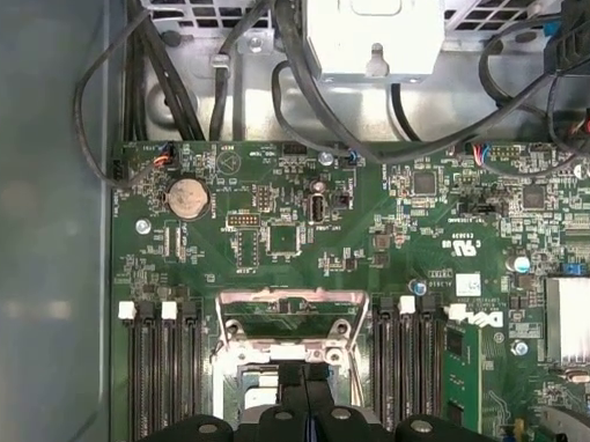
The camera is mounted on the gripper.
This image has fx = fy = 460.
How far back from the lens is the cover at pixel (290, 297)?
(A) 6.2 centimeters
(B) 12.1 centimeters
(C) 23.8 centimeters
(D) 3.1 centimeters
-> (C) 23.8 centimeters
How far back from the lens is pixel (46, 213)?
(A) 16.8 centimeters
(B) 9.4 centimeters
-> (A) 16.8 centimeters
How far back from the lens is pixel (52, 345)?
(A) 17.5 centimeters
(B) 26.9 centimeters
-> (A) 17.5 centimeters
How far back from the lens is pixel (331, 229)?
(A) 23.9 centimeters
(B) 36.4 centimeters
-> (A) 23.9 centimeters
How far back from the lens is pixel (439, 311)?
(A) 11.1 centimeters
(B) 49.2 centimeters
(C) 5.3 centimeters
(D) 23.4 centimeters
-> (D) 23.4 centimeters
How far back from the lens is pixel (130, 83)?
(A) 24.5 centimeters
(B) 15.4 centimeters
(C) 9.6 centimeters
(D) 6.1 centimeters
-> (A) 24.5 centimeters
